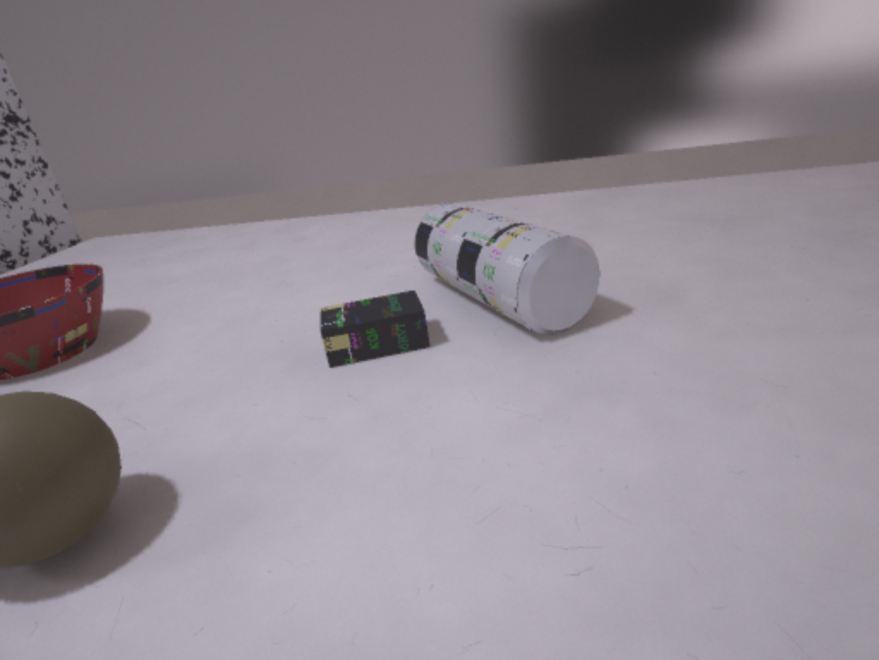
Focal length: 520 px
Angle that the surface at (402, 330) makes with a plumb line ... 0 degrees
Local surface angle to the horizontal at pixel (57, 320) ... 68 degrees
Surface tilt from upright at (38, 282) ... 19 degrees
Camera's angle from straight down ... 65 degrees
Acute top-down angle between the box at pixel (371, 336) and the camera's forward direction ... 82 degrees
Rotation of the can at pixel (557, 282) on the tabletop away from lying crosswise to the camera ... 63 degrees
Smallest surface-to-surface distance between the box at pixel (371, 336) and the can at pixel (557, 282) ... 1.2 inches
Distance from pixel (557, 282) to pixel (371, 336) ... 3.9 inches
